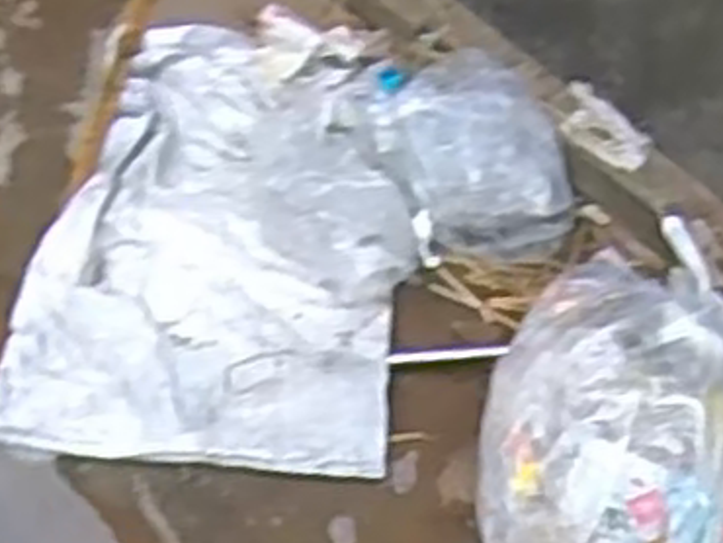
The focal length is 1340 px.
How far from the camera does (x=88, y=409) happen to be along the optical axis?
168.0 centimetres

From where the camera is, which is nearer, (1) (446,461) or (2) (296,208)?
(1) (446,461)

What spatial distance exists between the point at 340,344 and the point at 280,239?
171 millimetres

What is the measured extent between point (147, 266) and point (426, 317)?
1.269 feet

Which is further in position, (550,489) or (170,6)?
(170,6)

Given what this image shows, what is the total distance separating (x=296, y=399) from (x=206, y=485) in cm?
16.0

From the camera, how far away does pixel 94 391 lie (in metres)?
1.699

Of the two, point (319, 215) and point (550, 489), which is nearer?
point (550, 489)

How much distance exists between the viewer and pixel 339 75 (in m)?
2.030

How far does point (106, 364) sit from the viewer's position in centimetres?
172.3

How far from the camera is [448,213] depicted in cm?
184.0

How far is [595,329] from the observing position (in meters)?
1.409

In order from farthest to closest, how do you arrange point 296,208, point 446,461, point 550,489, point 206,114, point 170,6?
point 170,6
point 206,114
point 296,208
point 446,461
point 550,489

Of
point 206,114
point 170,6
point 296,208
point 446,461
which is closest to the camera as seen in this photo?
point 446,461

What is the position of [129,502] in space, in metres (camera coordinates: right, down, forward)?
(-0.275, 0.275, 1.582)

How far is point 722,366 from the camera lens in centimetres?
135.6

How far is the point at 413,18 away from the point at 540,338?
2.442 ft

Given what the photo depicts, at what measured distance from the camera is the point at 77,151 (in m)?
1.914

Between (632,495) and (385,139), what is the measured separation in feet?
2.309

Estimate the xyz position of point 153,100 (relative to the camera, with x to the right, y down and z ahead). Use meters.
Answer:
(-0.312, -0.256, 1.993)

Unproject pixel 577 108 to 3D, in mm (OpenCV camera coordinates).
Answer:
(302, -229, 1885)

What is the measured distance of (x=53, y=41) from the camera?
2268 millimetres

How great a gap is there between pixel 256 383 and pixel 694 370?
0.589 metres
